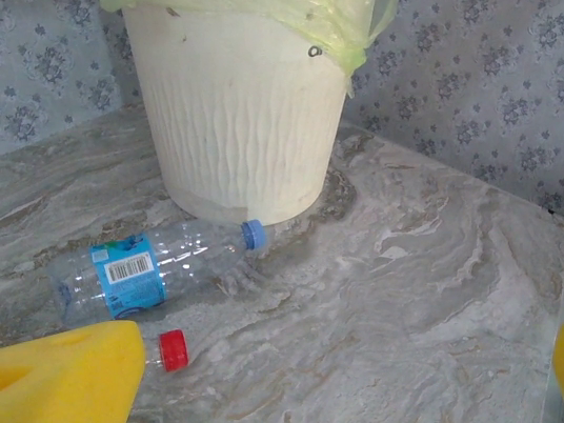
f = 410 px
Counting pixel rows from the top of the image, which of the blue-label bottle at 137,273 or the red-cap bottle at 175,348 has the higher row index?
=> the red-cap bottle
If the wrist camera were remounted upside down, on which side of the gripper would the blue-label bottle at 137,273 show up in its photos, left or right?
=> right
